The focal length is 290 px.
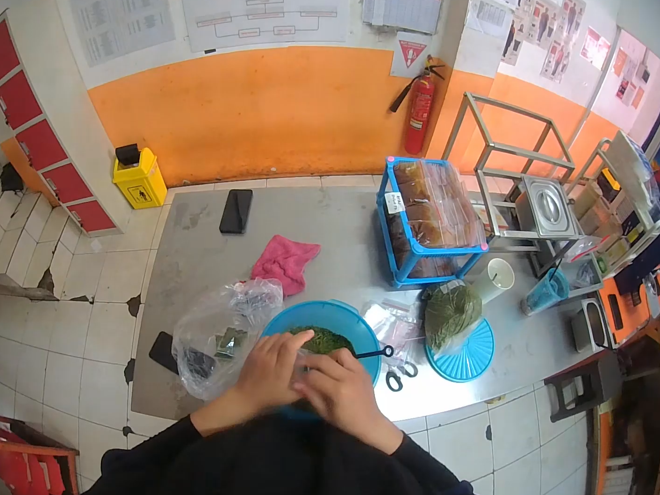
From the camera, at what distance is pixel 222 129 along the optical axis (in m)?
1.590

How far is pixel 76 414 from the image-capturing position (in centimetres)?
93.6

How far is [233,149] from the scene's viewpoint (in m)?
1.747

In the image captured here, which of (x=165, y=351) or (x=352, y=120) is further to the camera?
(x=352, y=120)

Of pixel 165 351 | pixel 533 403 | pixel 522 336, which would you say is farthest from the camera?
pixel 533 403

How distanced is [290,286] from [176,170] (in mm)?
1622

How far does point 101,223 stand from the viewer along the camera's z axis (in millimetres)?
1517

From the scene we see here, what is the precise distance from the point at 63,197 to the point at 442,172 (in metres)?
2.121

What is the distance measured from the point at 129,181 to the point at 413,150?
193.6 centimetres

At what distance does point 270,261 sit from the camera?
0.730 metres

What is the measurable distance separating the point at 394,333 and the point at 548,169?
3.053 meters

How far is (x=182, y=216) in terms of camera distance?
0.804 metres

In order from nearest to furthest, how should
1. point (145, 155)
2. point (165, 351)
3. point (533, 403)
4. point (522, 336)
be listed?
point (165, 351)
point (522, 336)
point (533, 403)
point (145, 155)

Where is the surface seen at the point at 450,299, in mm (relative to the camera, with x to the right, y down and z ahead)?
(286, 121, 625)

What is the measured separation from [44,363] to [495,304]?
2.442 m

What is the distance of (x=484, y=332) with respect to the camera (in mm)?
668

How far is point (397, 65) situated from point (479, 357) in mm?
1497

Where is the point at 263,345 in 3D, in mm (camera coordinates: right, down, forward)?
(-86, 132, 360)

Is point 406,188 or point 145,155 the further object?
point 145,155

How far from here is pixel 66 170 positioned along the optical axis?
1.097 meters

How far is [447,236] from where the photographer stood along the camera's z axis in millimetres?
601

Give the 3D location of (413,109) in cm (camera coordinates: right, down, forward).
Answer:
(53.1, -83.8, 156.1)

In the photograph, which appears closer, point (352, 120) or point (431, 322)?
point (431, 322)
